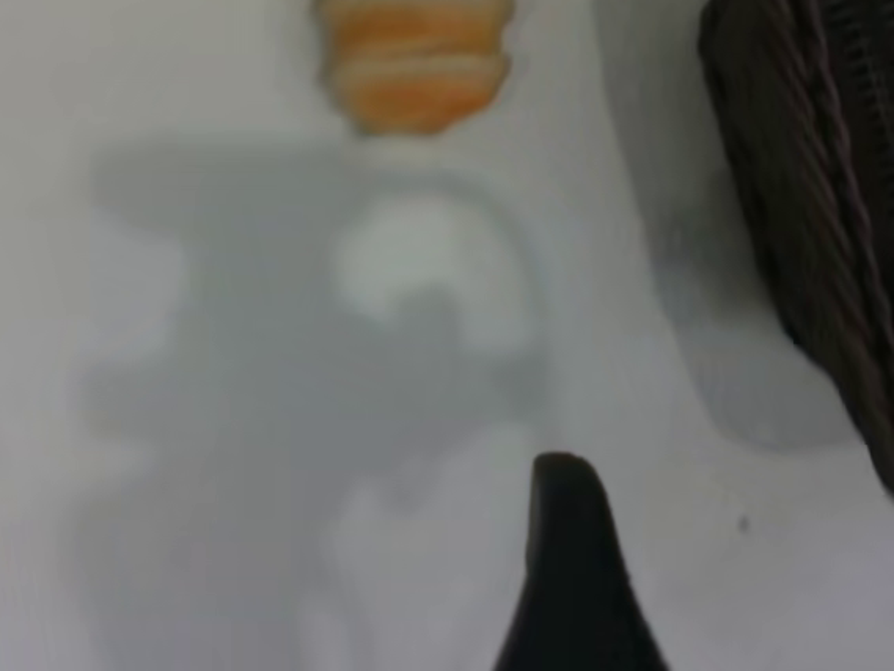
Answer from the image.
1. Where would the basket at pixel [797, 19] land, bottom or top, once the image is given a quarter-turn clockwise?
Bottom
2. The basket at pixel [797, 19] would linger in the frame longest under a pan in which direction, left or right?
Right
